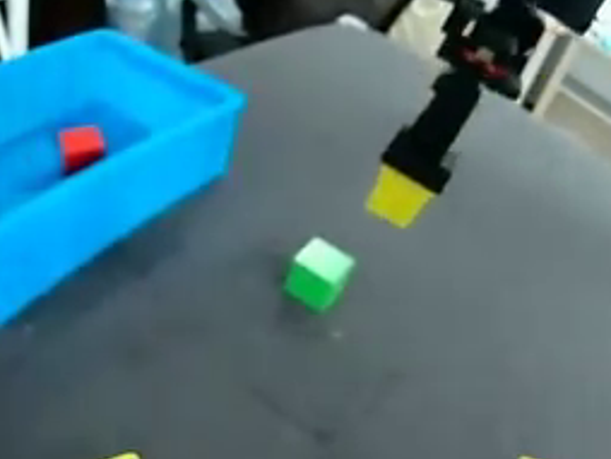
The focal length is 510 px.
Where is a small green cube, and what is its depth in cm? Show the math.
Position in the image: (318, 272)
Edges: (304, 303), (333, 245)
Size in pixels = √((333 − 304)² + (303 − 245)²) = 65 px
Physical size ≈ 4.1 cm
Depth = focal length × physical size / size in pixels = 510 × 4.1 / 65 = 32.2 cm
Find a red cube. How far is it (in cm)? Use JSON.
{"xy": [82, 145], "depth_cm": 32.1}
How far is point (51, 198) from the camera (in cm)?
23.1
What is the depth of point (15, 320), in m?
0.251
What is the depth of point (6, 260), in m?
0.225
